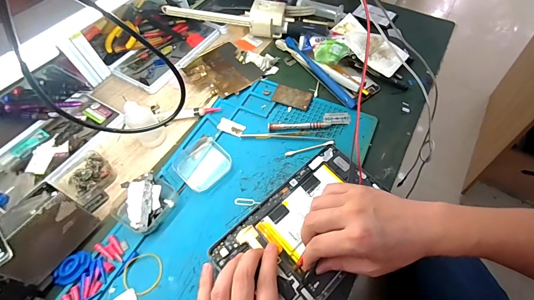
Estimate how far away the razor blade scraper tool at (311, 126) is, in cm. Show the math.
Edges: (268, 127), (346, 124)
Physical size parallel to the image plane ≈ 11.7 cm
Apparent size = √((346 − 268)² + (127 − 124)²) = 78 px
Focal length ≈ 300 px
Depth = focal length × physical size / apparent size = 300 × 11.7 / 78 = 45.0 cm
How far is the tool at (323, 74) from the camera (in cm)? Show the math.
Edges: (284, 39), (354, 107)
Physical size parallel to the image plane ≈ 16.8 cm
Apparent size = √((354 − 284)² + (107 − 39)²) = 98 px
Depth = focal length × physical size / apparent size = 300 × 16.8 / 98 = 51.4 cm
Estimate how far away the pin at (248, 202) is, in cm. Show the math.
Edges: (233, 201), (259, 203)
Physical size parallel to the image plane ≈ 3.3 cm
Apparent size = √((259 − 233)² + (203 − 201)²) = 26 px
Depth = focal length × physical size / apparent size = 300 × 3.3 / 26 = 38.1 cm
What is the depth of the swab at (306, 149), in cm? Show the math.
Edges: (284, 155), (334, 141)
Physical size parallel to the image plane ≈ 7.4 cm
Apparent size = √((334 − 284)² + (155 − 141)²) = 52 px
Depth = focal length × physical size / apparent size = 300 × 7.4 / 52 = 42.7 cm
